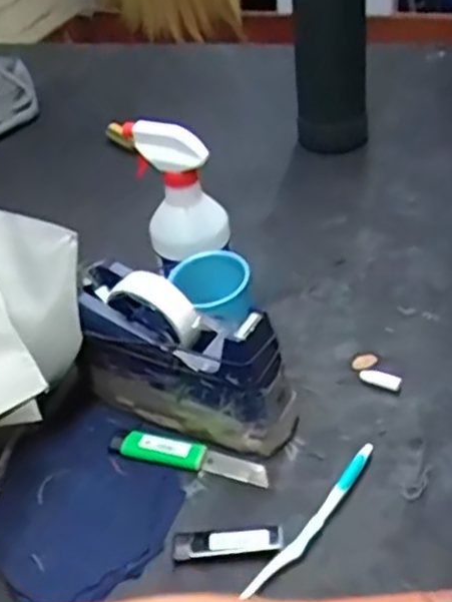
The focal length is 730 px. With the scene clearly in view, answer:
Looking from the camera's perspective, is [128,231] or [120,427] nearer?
[120,427]

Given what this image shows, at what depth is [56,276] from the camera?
1.949ft

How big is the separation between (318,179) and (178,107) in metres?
0.38

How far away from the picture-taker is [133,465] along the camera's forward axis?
1.971ft

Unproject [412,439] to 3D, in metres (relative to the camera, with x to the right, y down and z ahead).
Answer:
(0.153, 0.113, 0.593)

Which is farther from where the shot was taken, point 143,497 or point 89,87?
point 89,87

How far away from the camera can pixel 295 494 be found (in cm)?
56.4

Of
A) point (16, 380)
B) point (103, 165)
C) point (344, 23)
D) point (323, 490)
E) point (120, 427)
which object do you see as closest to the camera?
point (16, 380)

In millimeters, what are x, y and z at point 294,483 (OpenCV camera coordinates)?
(54, 144, 575)

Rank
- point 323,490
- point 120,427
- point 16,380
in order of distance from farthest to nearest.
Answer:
1. point 120,427
2. point 323,490
3. point 16,380

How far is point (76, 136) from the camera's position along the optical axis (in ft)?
3.76

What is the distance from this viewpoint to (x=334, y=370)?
2.186 ft

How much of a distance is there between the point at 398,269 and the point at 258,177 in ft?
0.93

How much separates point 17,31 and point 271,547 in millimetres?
1742

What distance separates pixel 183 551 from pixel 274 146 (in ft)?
2.08

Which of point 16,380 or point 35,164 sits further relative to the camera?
point 35,164

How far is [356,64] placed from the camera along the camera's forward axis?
0.87m

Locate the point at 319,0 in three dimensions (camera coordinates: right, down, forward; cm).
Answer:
(10.3, -33.2, 79.0)

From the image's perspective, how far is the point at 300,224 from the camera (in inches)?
32.62

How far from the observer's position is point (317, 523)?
0.54m

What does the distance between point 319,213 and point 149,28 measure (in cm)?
136.3

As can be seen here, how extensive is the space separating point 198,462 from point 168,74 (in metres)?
0.79

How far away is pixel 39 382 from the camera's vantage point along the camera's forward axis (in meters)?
0.51
